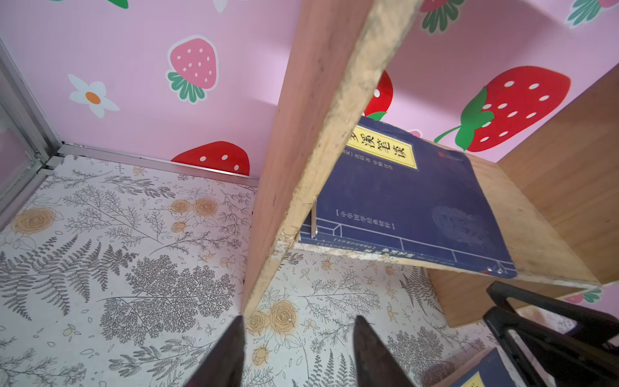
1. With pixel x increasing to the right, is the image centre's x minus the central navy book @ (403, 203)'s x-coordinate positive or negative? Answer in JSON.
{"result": "negative"}
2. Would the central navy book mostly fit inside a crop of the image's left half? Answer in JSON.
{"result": "no"}
